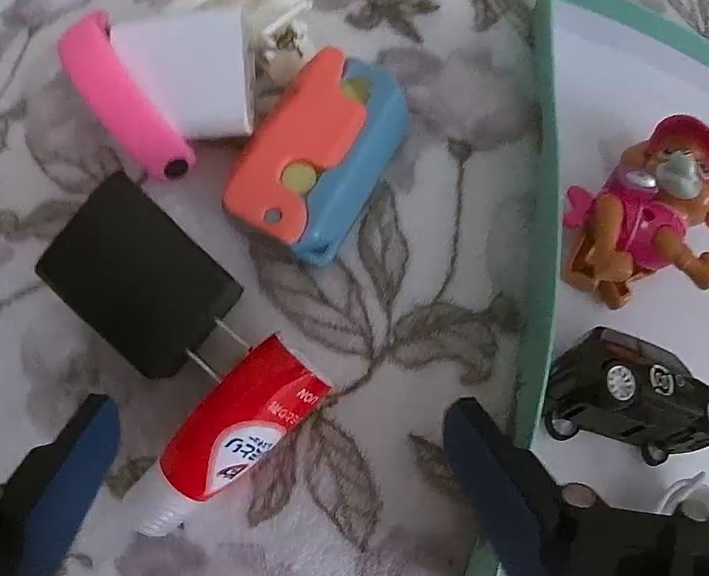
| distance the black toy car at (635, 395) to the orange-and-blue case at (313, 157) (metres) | 0.115 |
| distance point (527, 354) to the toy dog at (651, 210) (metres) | 0.063 |
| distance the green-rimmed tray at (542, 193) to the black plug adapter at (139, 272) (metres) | 0.126 |
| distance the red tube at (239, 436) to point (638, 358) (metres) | 0.113 |
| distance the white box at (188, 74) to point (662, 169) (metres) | 0.155 |
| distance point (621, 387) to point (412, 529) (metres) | 0.075 |
